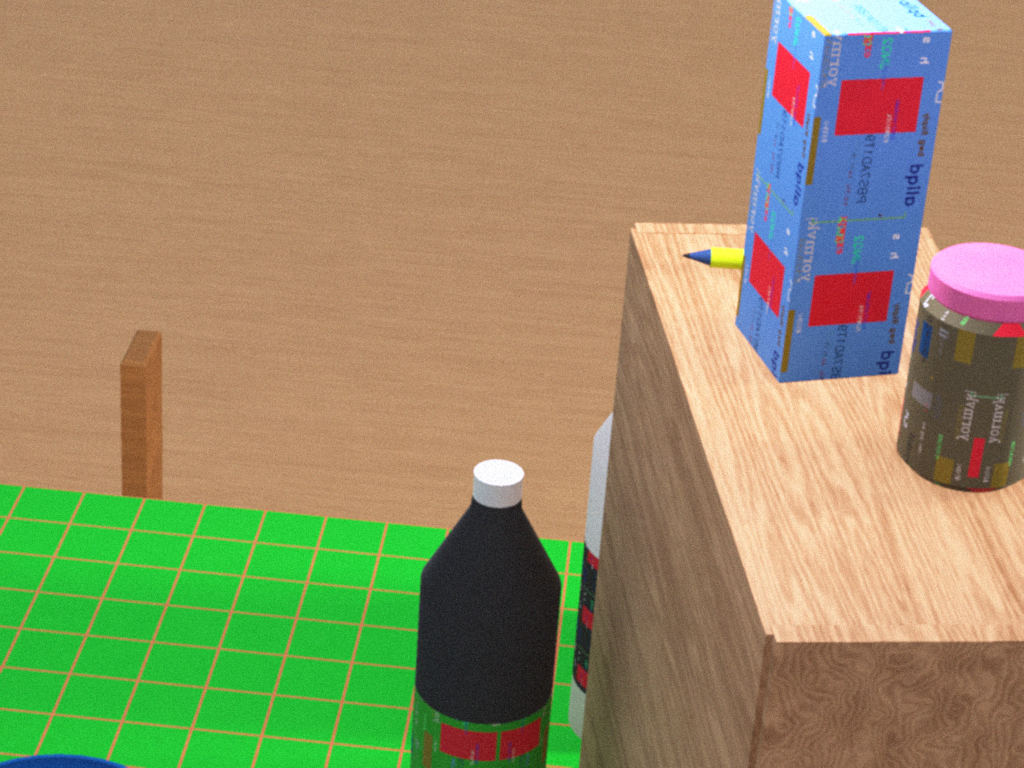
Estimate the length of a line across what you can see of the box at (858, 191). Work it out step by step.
Actual size ≈ 9.8 cm
Edge pixels: (752, 179), (925, 200)
Size in pixels = √((925 - 752)² + (200 - 179)²) = 174 px
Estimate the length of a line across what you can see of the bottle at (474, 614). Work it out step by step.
Actual size ≈ 8.6 cm
Edge pixels: (419, 611), (558, 619)
Size in pixels = √((558 - 419)² + (619 - 611)²) = 139 px
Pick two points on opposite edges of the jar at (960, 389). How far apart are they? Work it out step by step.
Actual size ≈ 12.4 cm
Edge pixels: (960, 244), (960, 490)
Size in pixels = 490 - 244 = 246 px
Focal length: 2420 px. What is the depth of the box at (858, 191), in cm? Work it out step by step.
Depth = focal length · actual size / size in pixels = 2420 · 9.8 / 174 = 136.3 cm
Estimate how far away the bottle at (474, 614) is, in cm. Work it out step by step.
Depth = focal length · actual size / size in pixels = 2420 · 8.6 / 139 = 149.7 cm
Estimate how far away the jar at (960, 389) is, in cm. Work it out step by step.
Depth = focal length · actual size / size in pixels = 2420 · 12.4 / 246 = 122.0 cm
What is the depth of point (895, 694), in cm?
112.3
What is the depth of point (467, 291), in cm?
427.0
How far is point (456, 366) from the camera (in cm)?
402.2
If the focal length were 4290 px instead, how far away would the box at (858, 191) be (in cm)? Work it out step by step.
Depth = focal length · actual size / size in pixels = 4290 · 9.8 / 174 = 241.6 cm
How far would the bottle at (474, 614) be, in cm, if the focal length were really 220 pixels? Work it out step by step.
Depth = focal length · actual size / size in pixels = 220 · 8.6 / 139 = 13.6 cm
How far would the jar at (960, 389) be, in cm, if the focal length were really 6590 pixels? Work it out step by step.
Depth = focal length · actual size / size in pixels = 6590 · 12.4 / 246 = 332.2 cm
